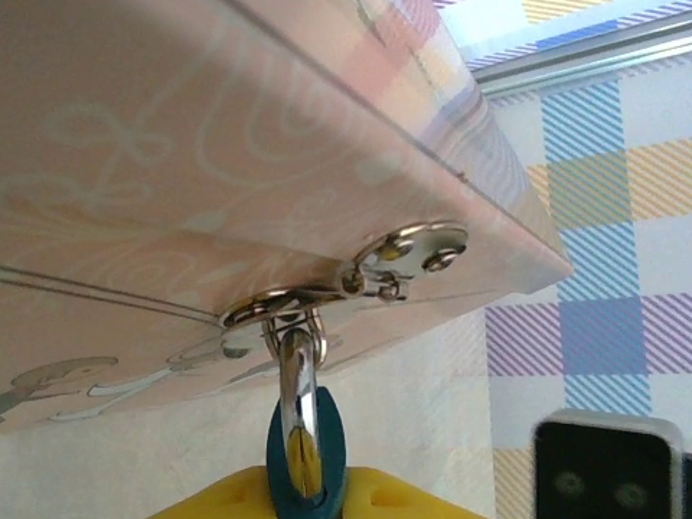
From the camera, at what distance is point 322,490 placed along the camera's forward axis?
0.07m

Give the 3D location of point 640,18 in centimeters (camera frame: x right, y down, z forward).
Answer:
(33.3, -27.3, 67.3)

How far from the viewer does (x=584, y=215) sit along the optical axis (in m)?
0.71

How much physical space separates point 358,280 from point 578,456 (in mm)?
138

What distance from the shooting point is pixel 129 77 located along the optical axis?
0.118 ft

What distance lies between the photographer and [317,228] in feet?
0.22

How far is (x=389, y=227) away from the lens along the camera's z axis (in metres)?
0.07

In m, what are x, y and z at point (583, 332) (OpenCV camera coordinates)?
(0.280, 0.087, 0.684)

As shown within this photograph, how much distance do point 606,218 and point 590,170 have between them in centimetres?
6.2

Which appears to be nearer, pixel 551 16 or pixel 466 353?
pixel 466 353

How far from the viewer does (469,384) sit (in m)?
0.58

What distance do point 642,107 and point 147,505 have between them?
0.71 metres

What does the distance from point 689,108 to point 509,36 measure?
8.63 inches

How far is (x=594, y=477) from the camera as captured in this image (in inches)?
7.18

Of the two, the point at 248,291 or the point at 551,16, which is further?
the point at 551,16

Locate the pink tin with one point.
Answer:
[72, 156]

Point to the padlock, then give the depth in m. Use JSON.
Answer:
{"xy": [300, 466], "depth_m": 0.073}

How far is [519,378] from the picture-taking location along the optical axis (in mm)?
705

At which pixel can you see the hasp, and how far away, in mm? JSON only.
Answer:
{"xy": [339, 283], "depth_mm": 86}

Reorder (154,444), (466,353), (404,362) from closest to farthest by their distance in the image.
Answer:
(154,444) < (404,362) < (466,353)
